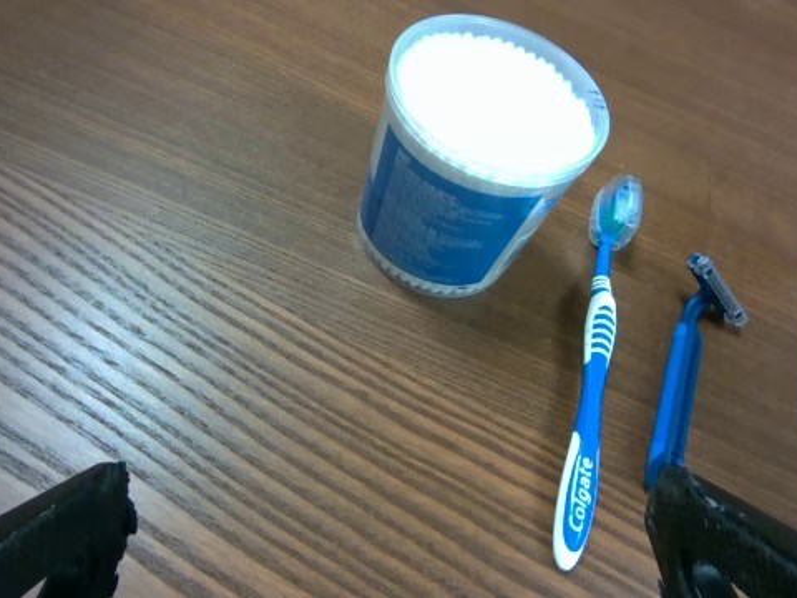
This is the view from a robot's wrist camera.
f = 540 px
How far ahead along the tool axis is the razor at 678,391 from the TCP?
[a] 24.6 cm
[b] 34.8 cm
[c] 12.2 cm
[d] 17.4 cm
c
How far ahead along the tool axis is the toothbrush at 590,391 from the TCP?
[a] 23.0 cm
[b] 11.2 cm
[c] 5.5 cm
[d] 2.7 cm
b
For alignment with the toothbrush at 590,391, what lateral step should the arm take?
[a] 8.2 cm right
[b] 8.2 cm left
a
Work out how far left or right the razor at 678,391 is from the claw.
[a] 12.5 cm right
[b] 12.5 cm left
a
